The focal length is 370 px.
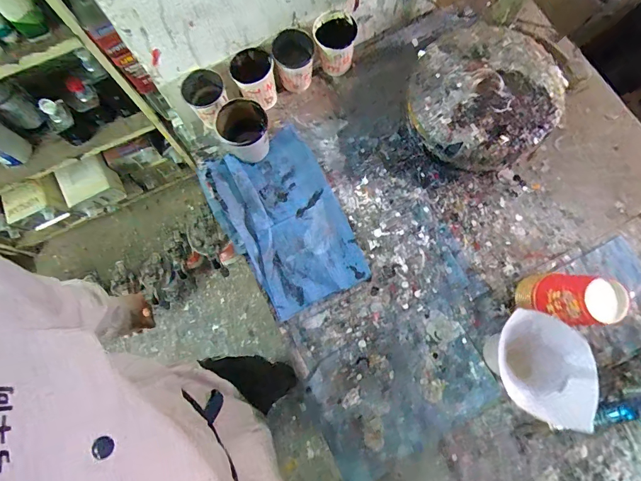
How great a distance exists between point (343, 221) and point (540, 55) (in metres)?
0.368

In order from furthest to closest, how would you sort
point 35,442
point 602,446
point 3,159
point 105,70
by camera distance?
1. point 3,159
2. point 105,70
3. point 602,446
4. point 35,442

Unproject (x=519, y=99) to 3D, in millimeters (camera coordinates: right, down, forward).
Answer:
(283, -200, 524)

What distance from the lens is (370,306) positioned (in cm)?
55.0

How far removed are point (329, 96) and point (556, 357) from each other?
495 mm

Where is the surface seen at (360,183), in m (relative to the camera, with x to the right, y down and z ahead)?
(0.064, -0.092, 0.593)

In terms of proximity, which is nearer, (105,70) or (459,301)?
(459,301)

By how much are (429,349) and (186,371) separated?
0.347 m

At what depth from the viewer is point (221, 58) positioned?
53.1 centimetres

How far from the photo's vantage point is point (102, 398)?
0.843 ft

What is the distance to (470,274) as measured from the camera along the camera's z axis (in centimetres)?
55.2

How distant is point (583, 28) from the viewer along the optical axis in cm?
79.8

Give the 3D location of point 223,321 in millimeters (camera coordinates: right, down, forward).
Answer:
(-347, 290, 1324)

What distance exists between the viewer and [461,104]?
1.752 feet

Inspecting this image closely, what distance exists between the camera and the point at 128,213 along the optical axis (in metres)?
1.295

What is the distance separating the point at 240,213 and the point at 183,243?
2.397ft

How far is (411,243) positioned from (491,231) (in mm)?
124

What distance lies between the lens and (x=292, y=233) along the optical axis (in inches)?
22.46

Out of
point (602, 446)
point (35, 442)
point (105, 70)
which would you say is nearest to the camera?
point (35, 442)

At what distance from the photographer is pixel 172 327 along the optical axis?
128.2 cm

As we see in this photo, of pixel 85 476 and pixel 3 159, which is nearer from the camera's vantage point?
pixel 85 476

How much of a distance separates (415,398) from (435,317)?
0.116 m

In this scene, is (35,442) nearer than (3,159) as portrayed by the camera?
Yes
